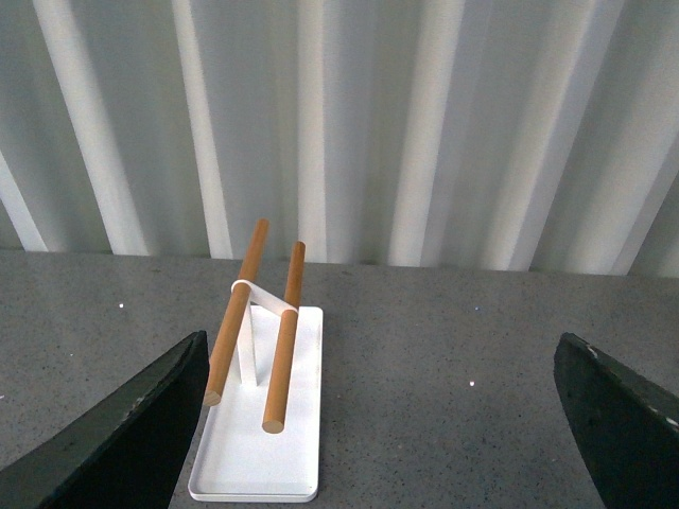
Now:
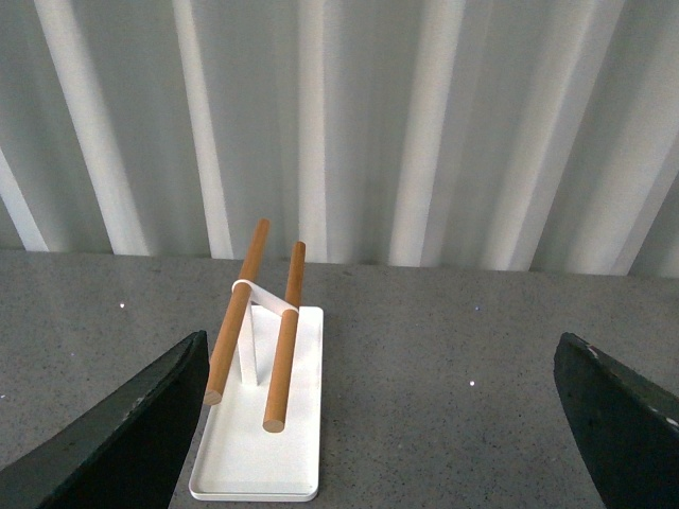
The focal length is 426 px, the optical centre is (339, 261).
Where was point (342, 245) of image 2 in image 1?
[341, 245]
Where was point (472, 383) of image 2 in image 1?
[472, 383]
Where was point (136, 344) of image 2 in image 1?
[135, 344]
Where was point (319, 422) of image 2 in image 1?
[319, 423]
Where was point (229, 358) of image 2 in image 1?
[229, 359]
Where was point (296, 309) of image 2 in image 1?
[296, 309]
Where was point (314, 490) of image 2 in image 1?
[314, 491]
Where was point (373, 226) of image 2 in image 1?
[373, 226]
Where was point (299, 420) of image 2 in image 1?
[299, 420]
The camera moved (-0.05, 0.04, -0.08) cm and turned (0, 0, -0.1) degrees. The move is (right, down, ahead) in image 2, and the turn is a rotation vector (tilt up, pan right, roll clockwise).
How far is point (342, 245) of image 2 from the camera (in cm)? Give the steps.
In image 1: (341, 245)
Lens distortion: small
Without the rotation = (341, 245) rotated by (0, 0, 0.1) degrees = (341, 245)
Shift in x = 341 - 342 = -1 px, too small to triangulate
Depth by eye ≈ 67.4 cm
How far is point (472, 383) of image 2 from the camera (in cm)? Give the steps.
In image 1: (472, 383)
Lens distortion: small
Without the rotation = (472, 383) rotated by (0, 0, 0.1) degrees = (472, 383)
Shift in x = 472 - 472 = 0 px, too small to triangulate
Depth by eye ≈ 48.1 cm
